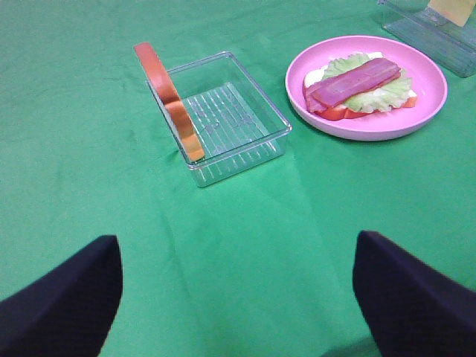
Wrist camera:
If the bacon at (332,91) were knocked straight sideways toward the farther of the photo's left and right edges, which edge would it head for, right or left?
left
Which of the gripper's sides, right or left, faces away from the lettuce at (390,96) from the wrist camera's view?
left
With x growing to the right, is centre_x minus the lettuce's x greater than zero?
no
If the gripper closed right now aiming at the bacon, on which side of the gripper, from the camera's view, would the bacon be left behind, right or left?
right
